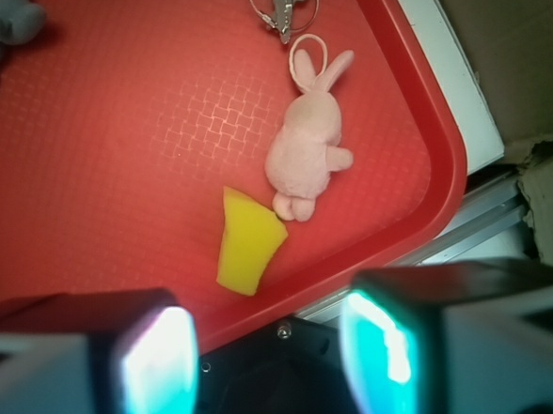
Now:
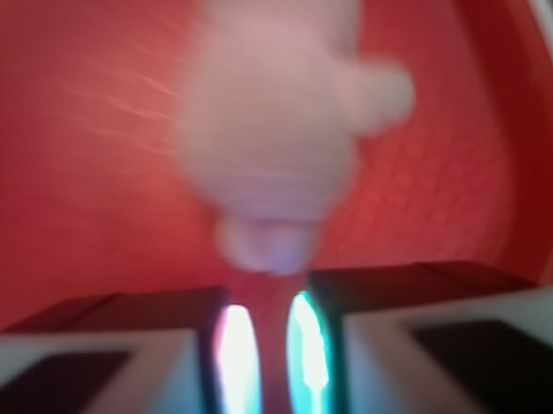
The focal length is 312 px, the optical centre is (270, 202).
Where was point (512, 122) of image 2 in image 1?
[424, 129]
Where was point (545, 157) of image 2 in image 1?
[442, 145]
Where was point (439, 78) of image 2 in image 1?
[385, 111]
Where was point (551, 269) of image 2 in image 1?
[448, 201]
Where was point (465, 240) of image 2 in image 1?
[404, 189]
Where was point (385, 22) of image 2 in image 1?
[357, 87]
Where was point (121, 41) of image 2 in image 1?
[242, 104]
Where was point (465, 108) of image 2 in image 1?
[399, 124]
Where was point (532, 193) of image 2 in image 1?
[439, 164]
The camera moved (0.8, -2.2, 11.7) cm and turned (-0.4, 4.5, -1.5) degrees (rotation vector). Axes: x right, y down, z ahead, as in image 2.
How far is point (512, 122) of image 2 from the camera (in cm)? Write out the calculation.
Same point in image 1: (424, 129)
Lens distortion: too large to triangulate
Depth by eye ~ 9.9 cm
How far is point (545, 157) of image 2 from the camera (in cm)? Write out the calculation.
Same point in image 1: (442, 145)
Lens distortion: too large to triangulate
Depth by eye ~ 9.5 cm
